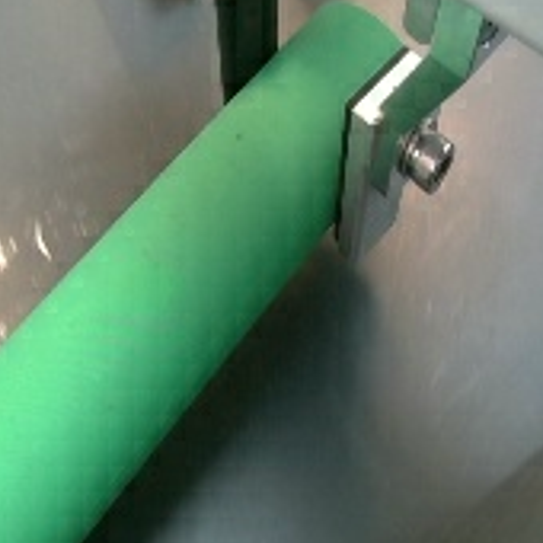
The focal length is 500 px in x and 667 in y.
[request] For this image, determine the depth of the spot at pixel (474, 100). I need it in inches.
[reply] 7.6 in
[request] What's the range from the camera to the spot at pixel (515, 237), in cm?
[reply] 16.4 cm
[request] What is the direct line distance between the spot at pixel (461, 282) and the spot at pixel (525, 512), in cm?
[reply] 5.8 cm
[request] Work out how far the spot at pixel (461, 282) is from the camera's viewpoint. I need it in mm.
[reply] 159 mm
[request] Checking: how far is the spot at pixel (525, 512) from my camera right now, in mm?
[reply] 117 mm
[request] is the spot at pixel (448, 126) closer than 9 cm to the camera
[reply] No
